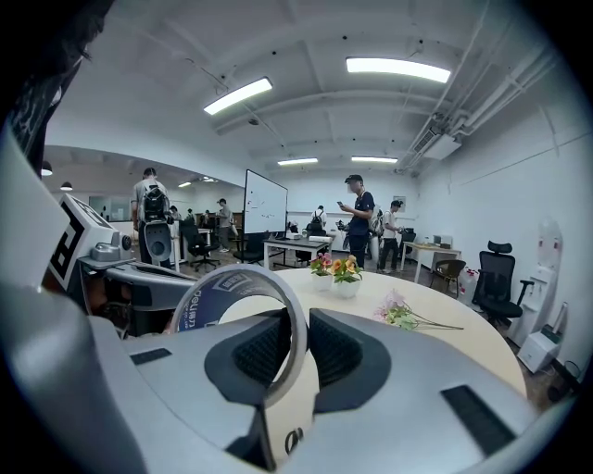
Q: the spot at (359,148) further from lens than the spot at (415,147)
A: Yep
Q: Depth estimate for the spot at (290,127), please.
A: 3.11 metres
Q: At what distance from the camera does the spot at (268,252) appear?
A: 2.04 metres
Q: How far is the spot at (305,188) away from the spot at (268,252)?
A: 4.06 metres
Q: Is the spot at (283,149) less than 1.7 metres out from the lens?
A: Nope
